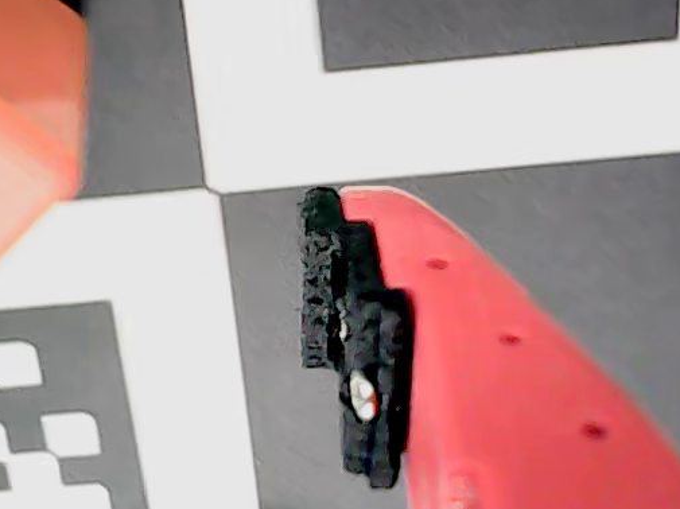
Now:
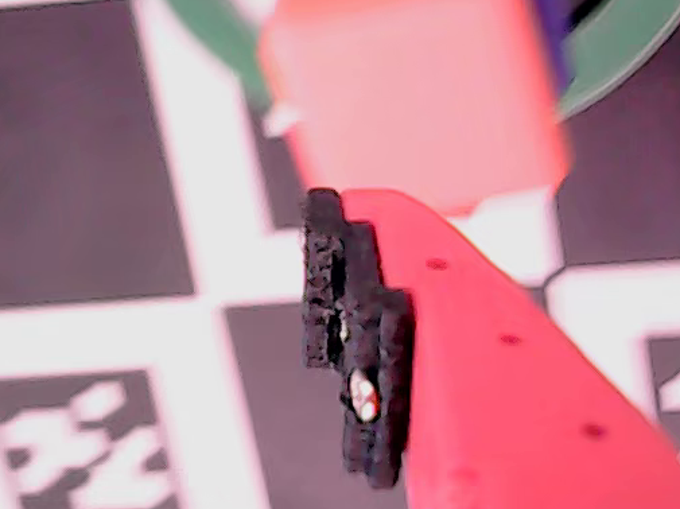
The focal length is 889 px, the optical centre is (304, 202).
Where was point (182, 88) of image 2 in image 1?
out of view
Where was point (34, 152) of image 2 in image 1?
out of view
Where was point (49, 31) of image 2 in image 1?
out of view
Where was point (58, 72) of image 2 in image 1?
out of view
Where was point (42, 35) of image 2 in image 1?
out of view
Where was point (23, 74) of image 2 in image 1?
out of view
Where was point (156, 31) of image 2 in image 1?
out of view
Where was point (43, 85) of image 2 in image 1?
out of view
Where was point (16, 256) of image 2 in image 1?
out of view
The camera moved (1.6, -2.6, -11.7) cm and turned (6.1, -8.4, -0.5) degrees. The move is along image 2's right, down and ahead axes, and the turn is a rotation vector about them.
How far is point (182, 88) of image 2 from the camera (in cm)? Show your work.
Match in image 1: out of view, so can't triangulate
Depth: about 23.2 cm
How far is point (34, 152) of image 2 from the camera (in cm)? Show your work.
Match in image 1: out of view, so can't triangulate
Depth: about 24.1 cm
